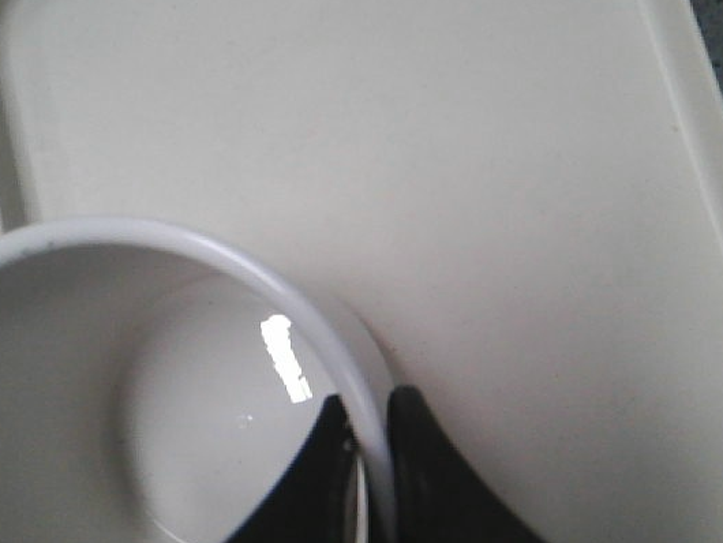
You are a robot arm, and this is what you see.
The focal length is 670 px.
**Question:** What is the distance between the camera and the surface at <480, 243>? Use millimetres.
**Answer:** 206 millimetres

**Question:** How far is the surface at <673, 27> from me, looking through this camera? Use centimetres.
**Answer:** 21.5 centimetres

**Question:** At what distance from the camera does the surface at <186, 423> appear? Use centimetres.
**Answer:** 17.3 centimetres

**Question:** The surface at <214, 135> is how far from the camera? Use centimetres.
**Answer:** 20.5 centimetres

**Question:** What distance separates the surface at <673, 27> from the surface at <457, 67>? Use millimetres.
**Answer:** 71 millimetres

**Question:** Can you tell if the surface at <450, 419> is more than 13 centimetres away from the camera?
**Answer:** yes

